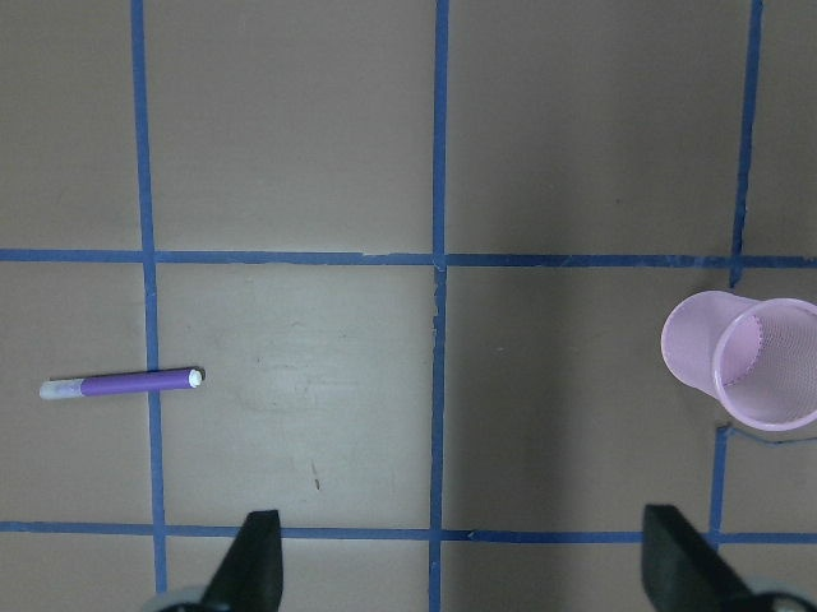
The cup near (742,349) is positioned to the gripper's right.
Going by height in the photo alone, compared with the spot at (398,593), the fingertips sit higher.
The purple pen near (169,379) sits 391 millimeters from the gripper's fingertips.
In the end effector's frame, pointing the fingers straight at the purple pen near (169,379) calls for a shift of 213 millimeters to the left and 36 millimeters down.
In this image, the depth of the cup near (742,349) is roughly 488 millimeters.
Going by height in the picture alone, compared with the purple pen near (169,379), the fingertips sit lower.
